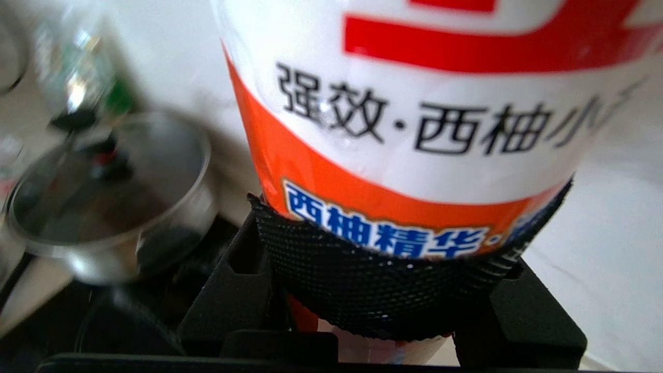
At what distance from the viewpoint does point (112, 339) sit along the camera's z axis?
0.447m

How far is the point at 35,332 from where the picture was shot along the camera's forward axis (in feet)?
1.505

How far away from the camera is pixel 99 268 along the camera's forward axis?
1.507 ft

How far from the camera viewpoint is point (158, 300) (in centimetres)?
48.7

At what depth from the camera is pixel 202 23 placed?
1.297 ft

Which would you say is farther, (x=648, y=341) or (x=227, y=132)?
(x=227, y=132)

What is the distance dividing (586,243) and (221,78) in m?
0.445

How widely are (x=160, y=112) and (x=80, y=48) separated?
0.142 m

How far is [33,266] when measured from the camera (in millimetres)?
528

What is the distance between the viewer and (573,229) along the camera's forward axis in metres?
0.311

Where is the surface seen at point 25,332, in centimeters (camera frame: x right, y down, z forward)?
(-41.9, 19.5, 45.9)

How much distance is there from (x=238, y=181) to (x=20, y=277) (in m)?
0.355

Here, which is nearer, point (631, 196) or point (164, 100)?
point (631, 196)

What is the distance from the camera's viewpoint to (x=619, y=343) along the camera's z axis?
0.368 m

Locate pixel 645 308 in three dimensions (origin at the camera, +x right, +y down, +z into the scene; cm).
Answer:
(30.0, 11.4, 32.3)

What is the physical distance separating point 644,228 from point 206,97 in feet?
1.680

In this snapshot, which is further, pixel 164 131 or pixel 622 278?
pixel 164 131

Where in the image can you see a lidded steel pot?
(103,191)
